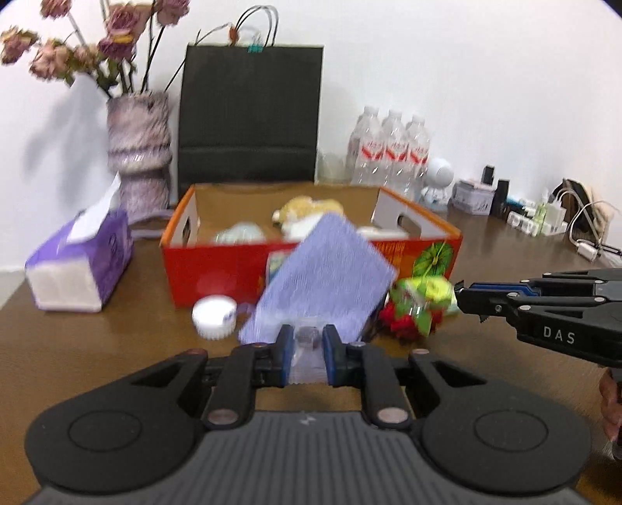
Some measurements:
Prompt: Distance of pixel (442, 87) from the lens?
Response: about 23.7 in

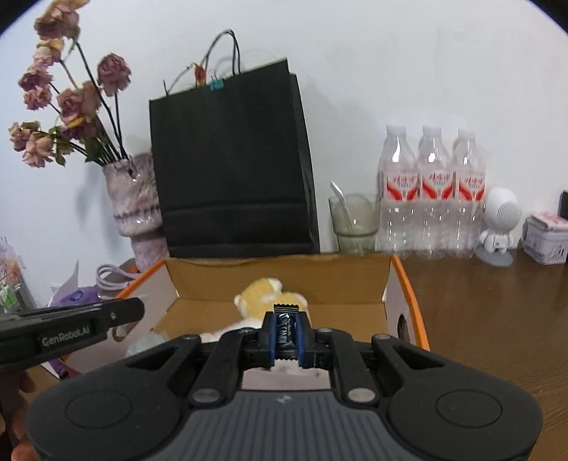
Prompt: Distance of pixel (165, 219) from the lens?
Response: about 16.7 in

